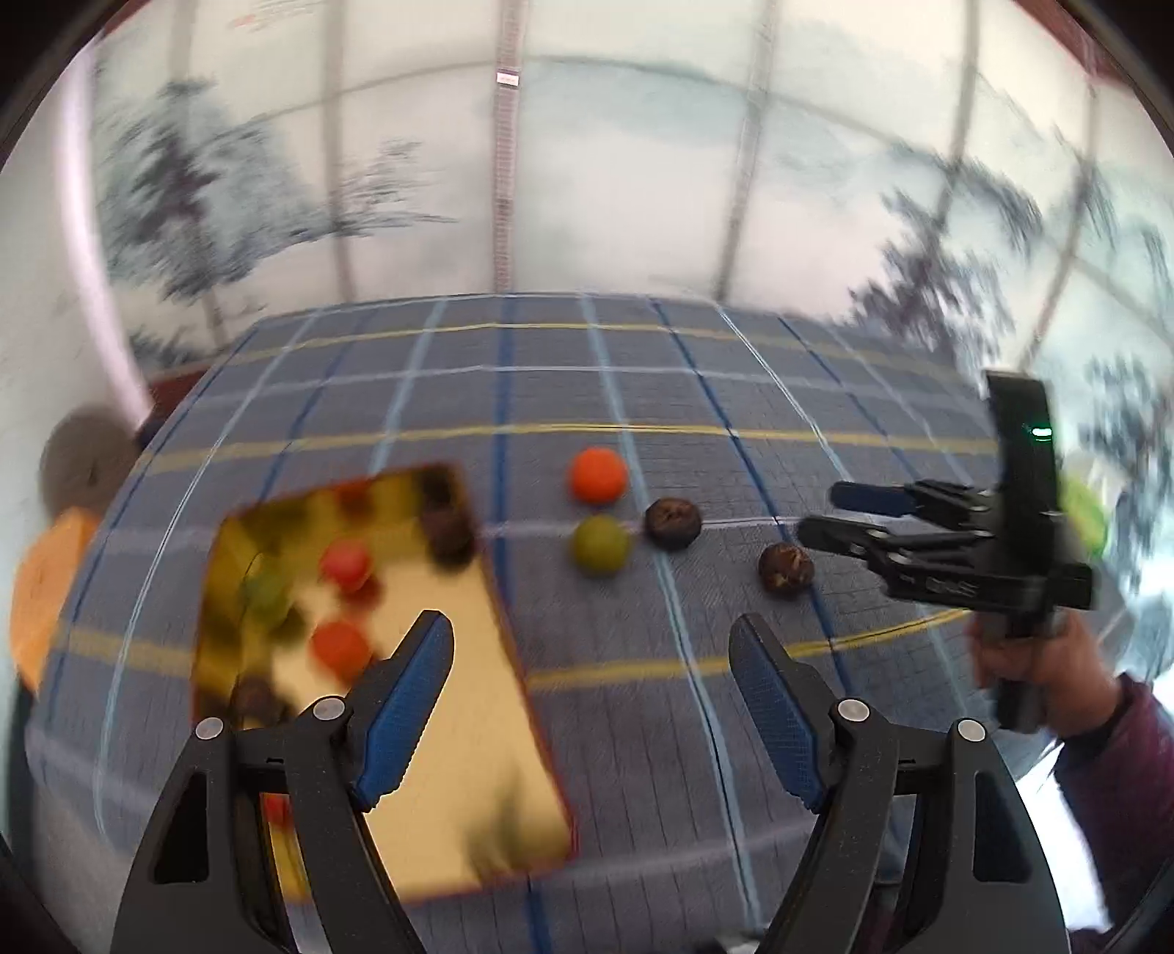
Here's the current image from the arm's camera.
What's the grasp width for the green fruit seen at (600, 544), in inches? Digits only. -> 1.5
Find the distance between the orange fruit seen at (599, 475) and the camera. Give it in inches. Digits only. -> 12.2
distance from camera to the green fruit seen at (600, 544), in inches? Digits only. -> 10.5
